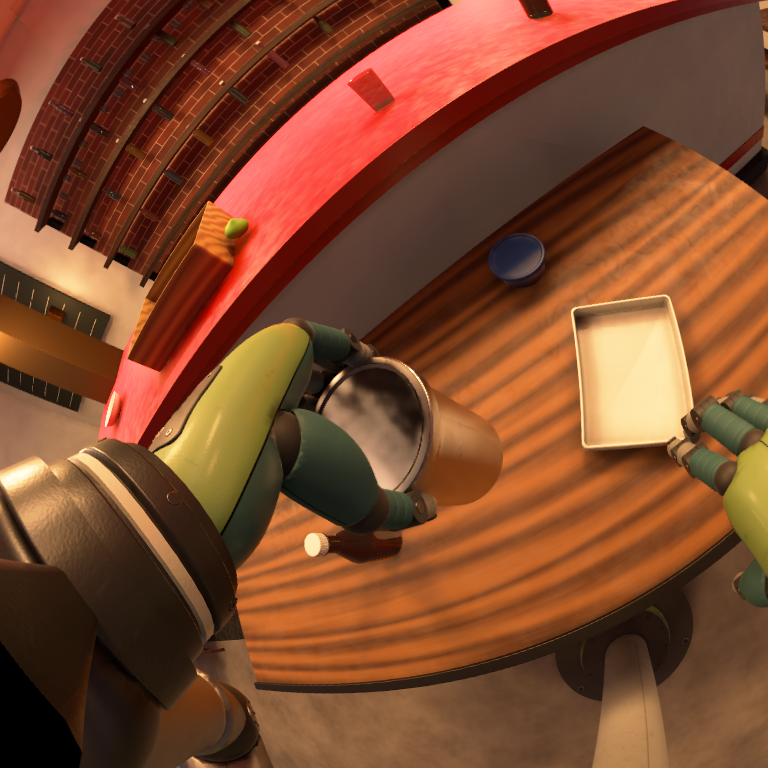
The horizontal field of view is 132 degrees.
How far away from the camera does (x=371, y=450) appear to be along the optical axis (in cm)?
17.5

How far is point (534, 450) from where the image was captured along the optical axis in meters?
0.456

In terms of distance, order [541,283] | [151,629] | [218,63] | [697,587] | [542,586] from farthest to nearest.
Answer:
[218,63]
[697,587]
[541,283]
[542,586]
[151,629]

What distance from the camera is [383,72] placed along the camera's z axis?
2.469 feet

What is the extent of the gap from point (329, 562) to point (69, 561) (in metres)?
0.670

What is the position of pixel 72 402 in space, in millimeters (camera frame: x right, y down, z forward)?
(-4396, 261, 3221)

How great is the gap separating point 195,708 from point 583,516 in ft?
1.550

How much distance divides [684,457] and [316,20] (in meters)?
2.919

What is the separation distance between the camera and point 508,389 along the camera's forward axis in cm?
51.3

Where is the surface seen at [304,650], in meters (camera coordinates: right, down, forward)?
(-0.177, 0.593, 0.558)

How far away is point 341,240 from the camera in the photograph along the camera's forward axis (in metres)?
0.664

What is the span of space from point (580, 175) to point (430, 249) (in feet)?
1.329

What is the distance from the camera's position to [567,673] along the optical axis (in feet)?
2.494

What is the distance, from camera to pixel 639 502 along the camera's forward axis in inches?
13.23

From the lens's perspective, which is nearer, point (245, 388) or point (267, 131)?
point (245, 388)

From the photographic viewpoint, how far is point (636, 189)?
1.465 ft

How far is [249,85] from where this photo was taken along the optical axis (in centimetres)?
162.6

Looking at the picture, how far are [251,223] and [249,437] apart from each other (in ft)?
2.915

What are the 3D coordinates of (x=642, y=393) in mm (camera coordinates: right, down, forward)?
(369, 14, 375)

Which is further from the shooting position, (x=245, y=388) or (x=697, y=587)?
(x=697, y=587)

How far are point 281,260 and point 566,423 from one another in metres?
0.545

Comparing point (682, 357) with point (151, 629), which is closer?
point (151, 629)

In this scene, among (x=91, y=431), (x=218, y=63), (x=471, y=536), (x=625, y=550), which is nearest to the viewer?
(x=625, y=550)
